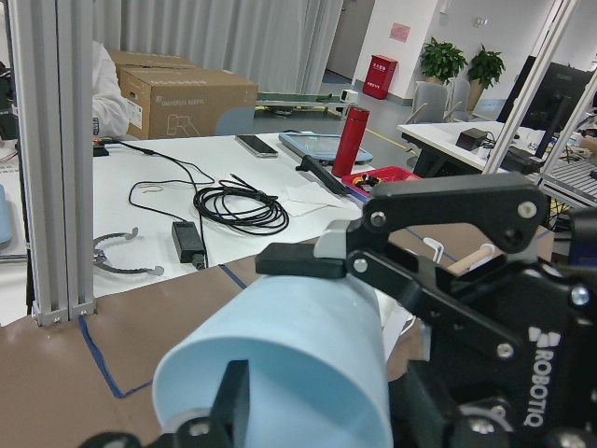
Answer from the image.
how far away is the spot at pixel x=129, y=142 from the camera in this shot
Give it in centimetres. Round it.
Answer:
Around 123 cm.
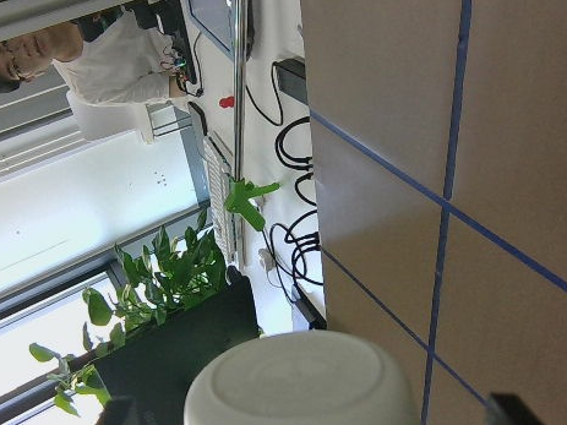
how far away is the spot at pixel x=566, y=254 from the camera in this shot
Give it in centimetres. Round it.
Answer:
Around 46 cm.
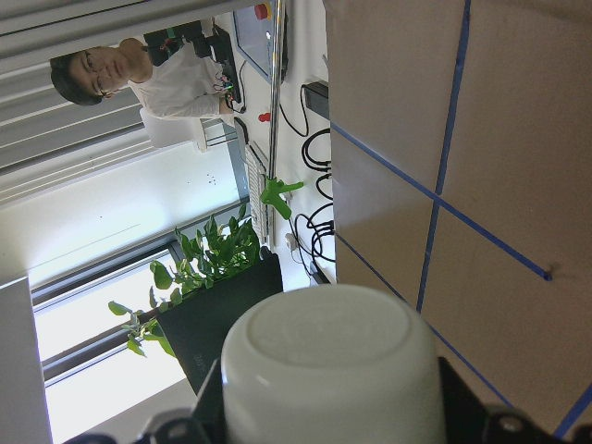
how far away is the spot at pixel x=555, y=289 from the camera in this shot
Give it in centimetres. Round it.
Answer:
Around 43 cm.
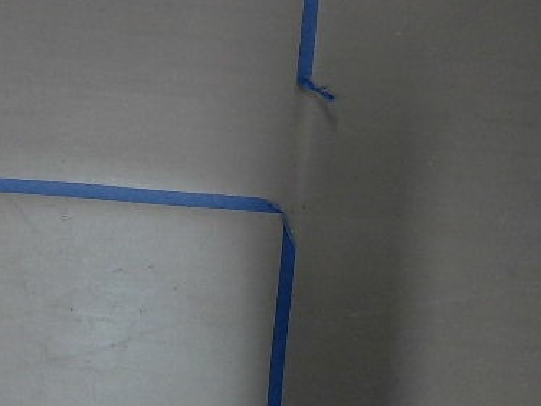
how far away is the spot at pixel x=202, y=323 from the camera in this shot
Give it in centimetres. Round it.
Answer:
Around 48 cm.
